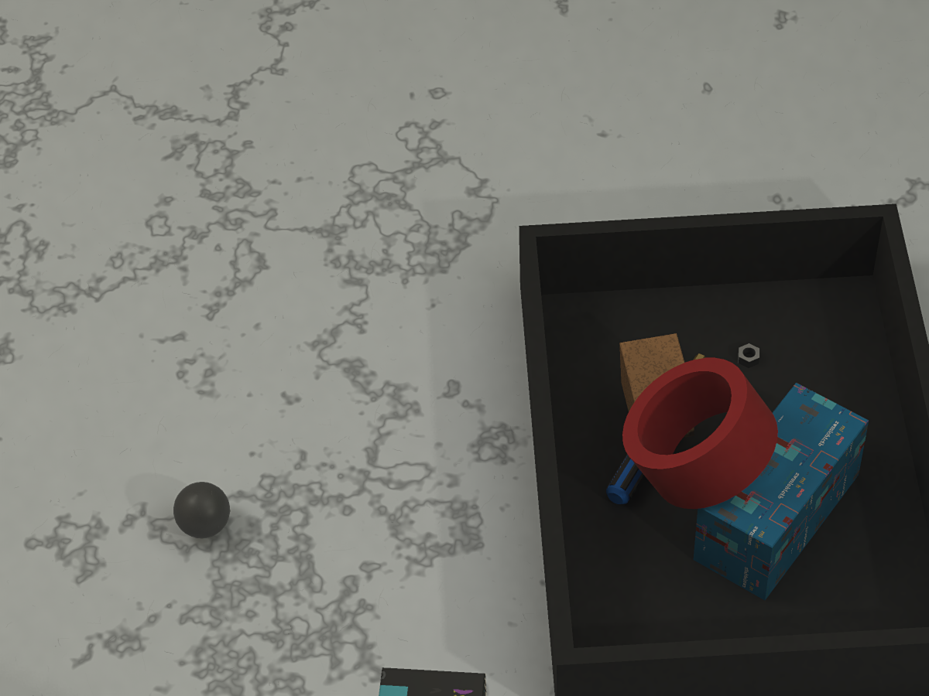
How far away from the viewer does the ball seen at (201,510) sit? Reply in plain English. Approximately 1.62m.
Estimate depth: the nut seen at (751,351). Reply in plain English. Approximately 1.74m.
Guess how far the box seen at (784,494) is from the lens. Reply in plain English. Around 1.57m.
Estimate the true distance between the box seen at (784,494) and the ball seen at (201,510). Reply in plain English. It comes to 0.43m.
